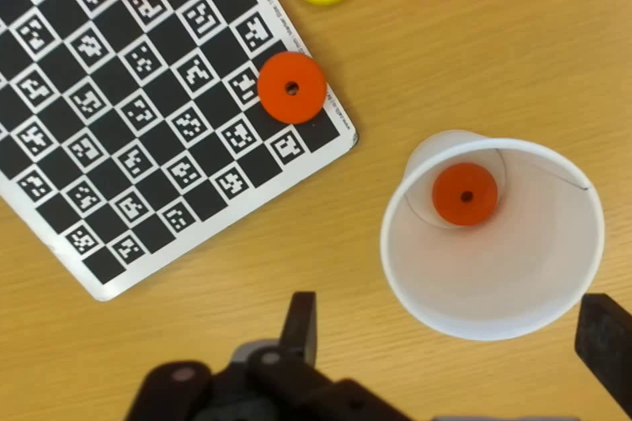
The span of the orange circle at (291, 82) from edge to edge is 3.7 cm.
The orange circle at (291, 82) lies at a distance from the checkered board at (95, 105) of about 11.1 cm.
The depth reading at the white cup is 24.2 cm.
